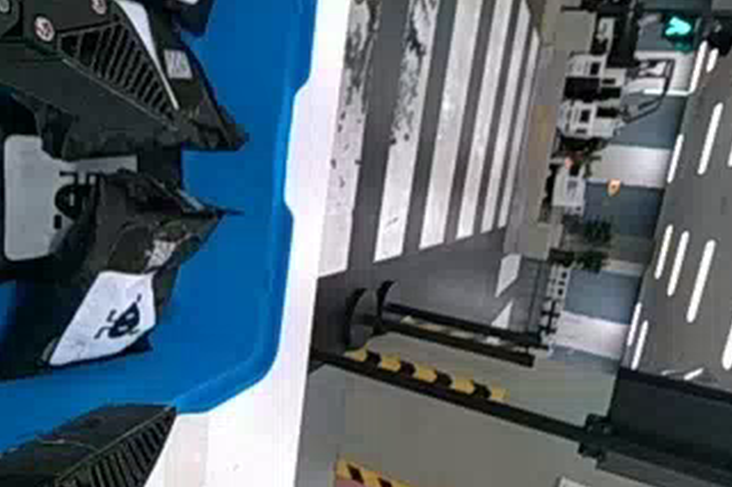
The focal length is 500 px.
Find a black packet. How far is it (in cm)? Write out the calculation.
Position in the image: (85, 316)
Opposite edges: (58, 369), (162, 183)
Apparent size = √((162 - 58)² + (369 - 183)²) = 213 px
Real size ≈ 11.0 cm
Depth = focal length × real size / apparent size = 500 × 11.0 / 213 = 25.8 cm
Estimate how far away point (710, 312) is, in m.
6.250
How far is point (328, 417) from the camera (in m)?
2.489
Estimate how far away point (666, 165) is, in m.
9.496
